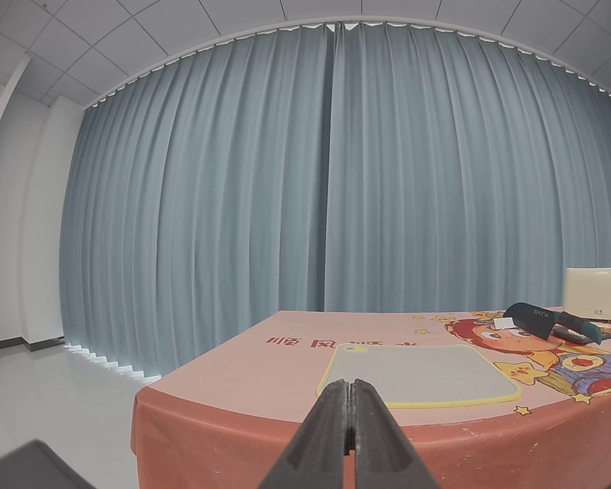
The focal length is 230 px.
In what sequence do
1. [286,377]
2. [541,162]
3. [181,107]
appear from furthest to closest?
[181,107] > [541,162] > [286,377]

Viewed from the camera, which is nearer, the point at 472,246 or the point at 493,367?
the point at 493,367

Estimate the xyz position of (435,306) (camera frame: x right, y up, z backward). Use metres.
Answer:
(0.707, -0.336, -1.091)

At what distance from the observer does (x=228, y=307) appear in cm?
137.0

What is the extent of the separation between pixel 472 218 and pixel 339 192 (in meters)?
0.788

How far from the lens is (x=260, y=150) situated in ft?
4.637

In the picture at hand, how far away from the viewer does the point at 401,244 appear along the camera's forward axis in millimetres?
1167

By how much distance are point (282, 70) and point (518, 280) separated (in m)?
2.136

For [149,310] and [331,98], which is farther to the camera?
[149,310]

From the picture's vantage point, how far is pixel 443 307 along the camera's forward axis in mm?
1081

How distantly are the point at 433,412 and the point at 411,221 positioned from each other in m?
1.150

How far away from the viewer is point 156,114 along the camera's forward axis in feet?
5.463

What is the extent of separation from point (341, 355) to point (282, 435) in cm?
20.4

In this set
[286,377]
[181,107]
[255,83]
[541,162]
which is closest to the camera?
[286,377]

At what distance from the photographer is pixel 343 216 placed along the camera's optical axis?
4.140ft

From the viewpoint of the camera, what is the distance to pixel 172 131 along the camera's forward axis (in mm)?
1600

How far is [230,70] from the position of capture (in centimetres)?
158.8

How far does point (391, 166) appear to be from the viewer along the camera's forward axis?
1239mm

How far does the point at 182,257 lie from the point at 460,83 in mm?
2244

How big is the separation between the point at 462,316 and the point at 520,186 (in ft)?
3.755

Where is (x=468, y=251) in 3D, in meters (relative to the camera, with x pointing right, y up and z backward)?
(0.909, -0.025, -1.083)

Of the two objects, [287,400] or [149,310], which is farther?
[149,310]

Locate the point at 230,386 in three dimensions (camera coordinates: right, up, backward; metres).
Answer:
(-0.101, -0.178, -0.256)
